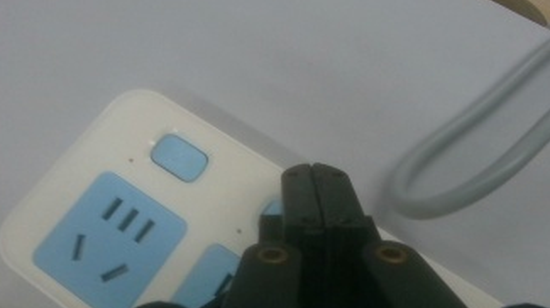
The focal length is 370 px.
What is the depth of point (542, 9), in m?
0.22
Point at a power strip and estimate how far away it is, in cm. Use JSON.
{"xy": [110, 239], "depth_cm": 11.0}
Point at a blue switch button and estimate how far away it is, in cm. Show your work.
Pixel: (180, 156)
Edges: (156, 142), (202, 172)
Span in pixels = sqrt((202 - 156)**2 + (172 - 142)**2) = 55 px
True span ~ 1.8 cm
Distance from the camera = focal length * true span / span in pixels = 370 * 1.8 / 55 = 12.1 cm
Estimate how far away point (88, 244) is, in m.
0.11
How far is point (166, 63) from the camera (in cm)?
16.6
